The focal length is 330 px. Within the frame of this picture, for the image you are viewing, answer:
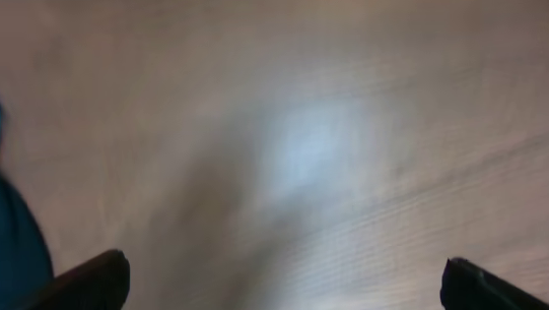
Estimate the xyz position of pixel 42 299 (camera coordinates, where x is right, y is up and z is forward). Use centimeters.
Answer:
(-4.6, -2.8, 6.7)

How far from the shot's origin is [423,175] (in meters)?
0.354

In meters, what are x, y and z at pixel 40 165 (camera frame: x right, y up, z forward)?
(-0.241, -0.010, 0.347)

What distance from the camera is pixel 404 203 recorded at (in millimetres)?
351

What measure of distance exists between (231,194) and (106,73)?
185 millimetres

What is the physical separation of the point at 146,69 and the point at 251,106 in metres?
0.118

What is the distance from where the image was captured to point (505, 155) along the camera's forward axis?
35.7 cm

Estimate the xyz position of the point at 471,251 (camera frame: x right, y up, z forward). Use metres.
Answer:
(0.215, -0.105, 0.349)

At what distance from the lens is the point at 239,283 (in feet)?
1.122

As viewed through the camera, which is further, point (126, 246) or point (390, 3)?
point (390, 3)

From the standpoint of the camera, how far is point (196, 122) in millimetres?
353

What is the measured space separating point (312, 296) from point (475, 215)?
199 millimetres

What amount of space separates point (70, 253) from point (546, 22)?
585 mm

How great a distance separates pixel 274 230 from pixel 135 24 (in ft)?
0.872

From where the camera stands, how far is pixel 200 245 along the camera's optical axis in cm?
34.4

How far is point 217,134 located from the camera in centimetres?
35.3

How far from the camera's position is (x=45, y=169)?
347 millimetres

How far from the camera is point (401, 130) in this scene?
1.171 ft

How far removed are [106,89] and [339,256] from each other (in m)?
0.303
